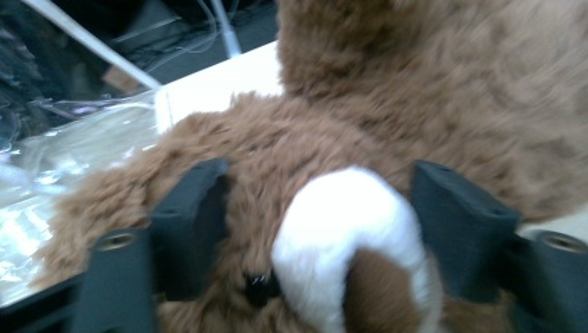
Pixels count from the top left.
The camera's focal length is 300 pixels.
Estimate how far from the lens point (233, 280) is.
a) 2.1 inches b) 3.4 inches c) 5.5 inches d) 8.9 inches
b) 3.4 inches
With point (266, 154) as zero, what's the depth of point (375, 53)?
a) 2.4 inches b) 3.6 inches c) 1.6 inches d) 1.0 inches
c) 1.6 inches
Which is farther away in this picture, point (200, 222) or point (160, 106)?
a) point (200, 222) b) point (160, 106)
b) point (160, 106)
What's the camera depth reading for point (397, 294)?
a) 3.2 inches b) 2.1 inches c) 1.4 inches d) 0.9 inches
a) 3.2 inches
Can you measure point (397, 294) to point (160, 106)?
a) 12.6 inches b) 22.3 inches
a) 12.6 inches
